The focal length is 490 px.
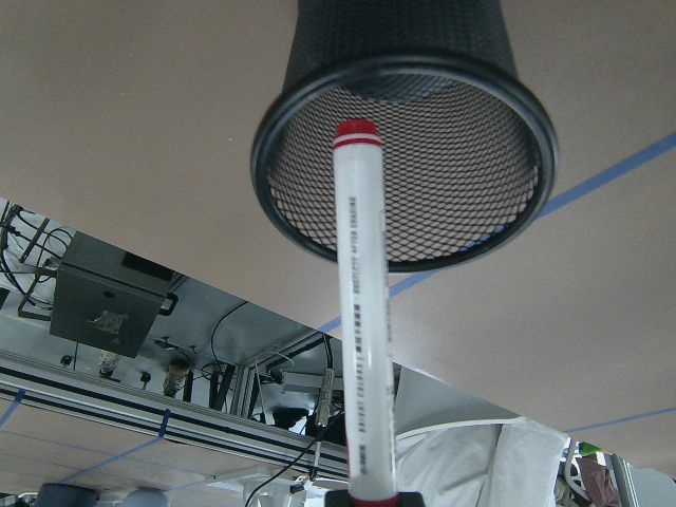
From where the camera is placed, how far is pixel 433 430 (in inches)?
36.71

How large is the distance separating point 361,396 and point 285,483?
3.567 feet

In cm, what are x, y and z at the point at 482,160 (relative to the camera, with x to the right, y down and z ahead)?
(5.5, -3.7, 18.8)

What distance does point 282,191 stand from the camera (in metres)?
0.171

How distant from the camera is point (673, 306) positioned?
1.250 feet

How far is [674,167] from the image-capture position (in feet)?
0.878

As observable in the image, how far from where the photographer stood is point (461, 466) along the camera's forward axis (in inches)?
34.20

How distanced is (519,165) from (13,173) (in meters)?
0.303

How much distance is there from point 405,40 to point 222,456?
1033 millimetres

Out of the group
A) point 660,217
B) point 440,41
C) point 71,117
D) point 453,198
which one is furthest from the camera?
point 660,217

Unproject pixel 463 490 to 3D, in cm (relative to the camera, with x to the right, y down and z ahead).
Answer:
(21.5, 40.4, 84.1)

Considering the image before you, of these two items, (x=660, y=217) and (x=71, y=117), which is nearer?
(x=71, y=117)

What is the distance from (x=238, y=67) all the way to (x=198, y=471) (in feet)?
3.649

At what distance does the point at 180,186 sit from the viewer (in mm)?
308

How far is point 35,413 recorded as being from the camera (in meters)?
0.843

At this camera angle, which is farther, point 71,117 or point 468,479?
point 468,479

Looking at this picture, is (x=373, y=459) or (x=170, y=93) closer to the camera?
(x=373, y=459)

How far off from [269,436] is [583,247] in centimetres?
85.5

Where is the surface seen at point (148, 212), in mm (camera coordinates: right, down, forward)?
(-128, -29, 331)

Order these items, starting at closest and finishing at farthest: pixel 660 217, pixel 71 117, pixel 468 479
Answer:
pixel 71 117, pixel 660 217, pixel 468 479

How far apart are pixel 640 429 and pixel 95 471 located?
121.2cm

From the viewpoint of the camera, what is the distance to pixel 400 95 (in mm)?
231

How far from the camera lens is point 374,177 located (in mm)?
126
